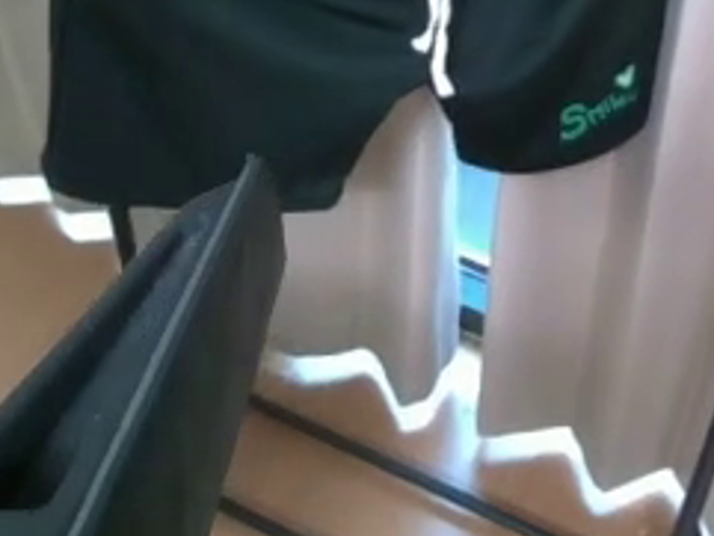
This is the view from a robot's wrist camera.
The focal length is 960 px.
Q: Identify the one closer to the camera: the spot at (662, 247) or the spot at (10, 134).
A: The spot at (662, 247)
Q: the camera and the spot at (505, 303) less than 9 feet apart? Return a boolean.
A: True
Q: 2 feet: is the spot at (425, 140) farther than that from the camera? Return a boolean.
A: True
